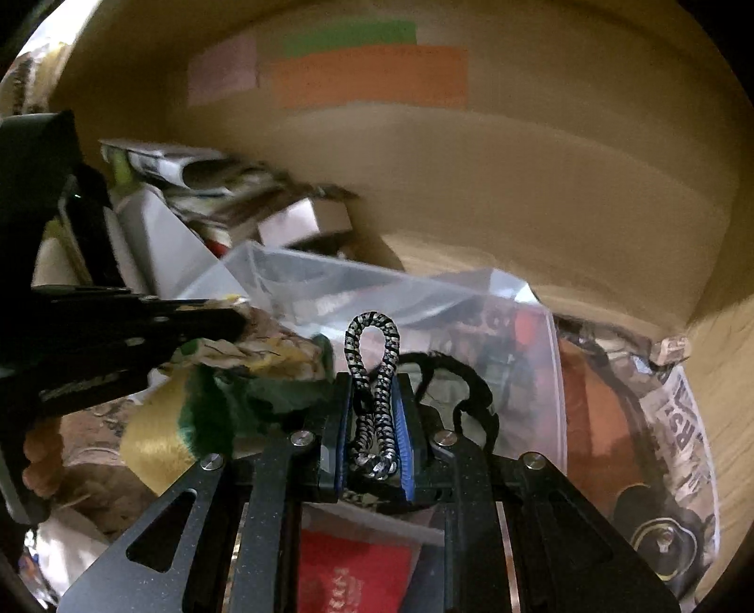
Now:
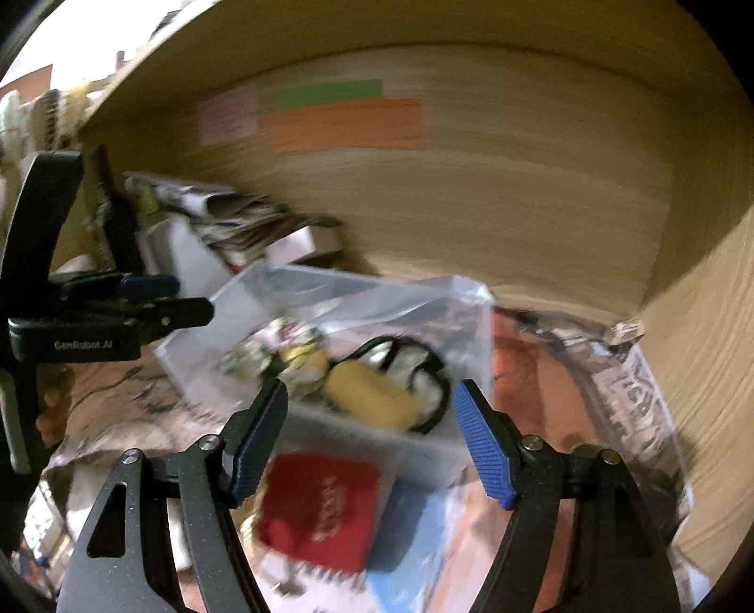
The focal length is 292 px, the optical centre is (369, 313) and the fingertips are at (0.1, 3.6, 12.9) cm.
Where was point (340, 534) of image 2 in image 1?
out of view
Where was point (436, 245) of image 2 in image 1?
[471, 231]
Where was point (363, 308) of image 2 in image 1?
[379, 305]
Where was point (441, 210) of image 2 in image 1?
[481, 188]
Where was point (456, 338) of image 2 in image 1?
[493, 348]
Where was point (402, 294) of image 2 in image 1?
[429, 290]
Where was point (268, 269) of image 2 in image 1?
[261, 252]
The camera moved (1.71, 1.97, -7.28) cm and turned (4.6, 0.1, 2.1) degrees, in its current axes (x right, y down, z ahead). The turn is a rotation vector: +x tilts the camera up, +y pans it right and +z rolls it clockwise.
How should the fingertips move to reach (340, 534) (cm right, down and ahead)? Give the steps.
Same point in image 1: out of view, so can't triangulate
Depth ≈ 13.5 cm
Right of the camera ≈ -1.7 cm
Down from the camera ≈ 13.0 cm
Offset = (right, down, depth) - fingertips = (-1.7, 13.0, 13.5) - (0.1, 3.6, 12.9) = (-1.8, 9.4, 0.6) cm
Between the fingers? no
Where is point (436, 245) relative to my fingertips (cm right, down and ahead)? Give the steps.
Same point in image 1: (471, 231)
Lens distortion: too large to triangulate
Depth ≈ 34.9 cm
Right of the camera ≈ 8.3 cm
Down from the camera ≈ -8.3 cm
Offset = (right, down, depth) - fingertips = (8.3, -8.3, 34.9) - (0.1, 3.6, 12.9) = (8.2, -11.9, 22.0) cm
Between the fingers? no
